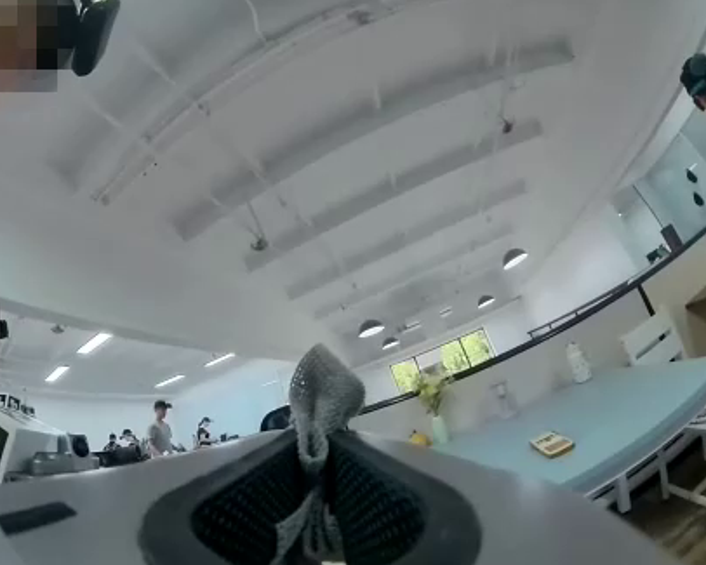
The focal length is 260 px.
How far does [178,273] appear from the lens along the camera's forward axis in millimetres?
2831

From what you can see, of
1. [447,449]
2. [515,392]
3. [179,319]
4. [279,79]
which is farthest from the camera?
[179,319]

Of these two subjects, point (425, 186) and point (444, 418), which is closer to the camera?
point (444, 418)

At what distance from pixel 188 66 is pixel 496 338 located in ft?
24.144

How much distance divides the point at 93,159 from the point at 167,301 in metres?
1.658

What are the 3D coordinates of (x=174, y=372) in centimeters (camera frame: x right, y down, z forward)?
(-403.2, 205.5, 495.0)

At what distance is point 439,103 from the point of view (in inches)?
102.99

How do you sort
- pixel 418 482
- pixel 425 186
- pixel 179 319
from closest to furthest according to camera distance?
pixel 418 482 < pixel 179 319 < pixel 425 186

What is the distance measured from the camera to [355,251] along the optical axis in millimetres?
5243

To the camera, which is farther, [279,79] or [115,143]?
[279,79]

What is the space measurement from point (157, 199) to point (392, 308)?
5.840m

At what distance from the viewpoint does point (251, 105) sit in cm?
206.1

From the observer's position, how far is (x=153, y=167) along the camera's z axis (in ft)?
6.339

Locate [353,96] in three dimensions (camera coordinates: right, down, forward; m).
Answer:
(0.048, -1.928, 2.423)

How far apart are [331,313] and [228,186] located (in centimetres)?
426.4

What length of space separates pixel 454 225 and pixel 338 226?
2.572m

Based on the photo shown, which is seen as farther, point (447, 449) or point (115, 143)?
point (115, 143)

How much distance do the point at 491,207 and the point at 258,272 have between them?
4.681m

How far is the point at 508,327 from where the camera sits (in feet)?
20.232

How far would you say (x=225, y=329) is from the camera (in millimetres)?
3232

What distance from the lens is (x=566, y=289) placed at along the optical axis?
14.976ft

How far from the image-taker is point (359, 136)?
2688 mm

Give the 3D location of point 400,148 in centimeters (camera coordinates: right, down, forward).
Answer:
(67.2, -181.4, 337.1)
